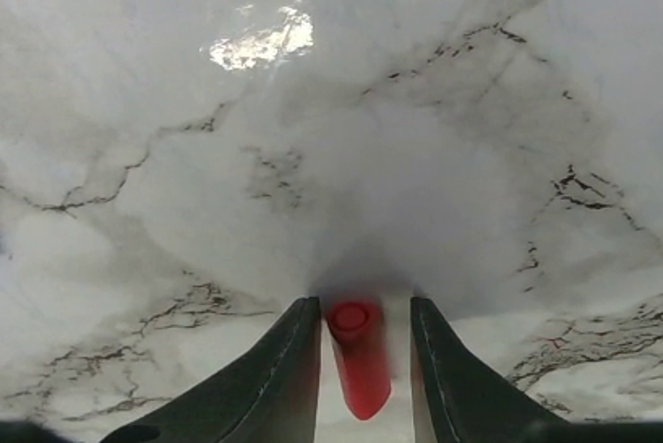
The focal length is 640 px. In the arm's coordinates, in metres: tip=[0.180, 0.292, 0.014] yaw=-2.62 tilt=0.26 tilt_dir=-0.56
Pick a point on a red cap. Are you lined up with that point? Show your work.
Red cap: pixel (355, 322)
Going straight down, the gripper lands at: (364, 316)
Gap right in the image ≈ -0.001 m
Gap up in the image ≈ 0.000 m
Image right, in the arm's axes = (cos(yaw), sin(yaw)) = (cos(-2.62), sin(-2.62)) = (-0.867, -0.498)
Image up, in the arm's axes = (-sin(yaw), cos(yaw)) = (0.498, -0.867)
Move = gap right · image right + gap up · image up = -0.001 · (-0.867, -0.498) + 0.000 · (0.498, -0.867) = (0.001, 0.000) m
Goal = tip + move = (0.180, 0.292) + (0.001, 0.000) = (0.181, 0.292) m
Distance to move = √(0.001² + 0.000²) = 0.001 m
Lined up (within 0.02 m)? 0.001 < 0.02, so yes
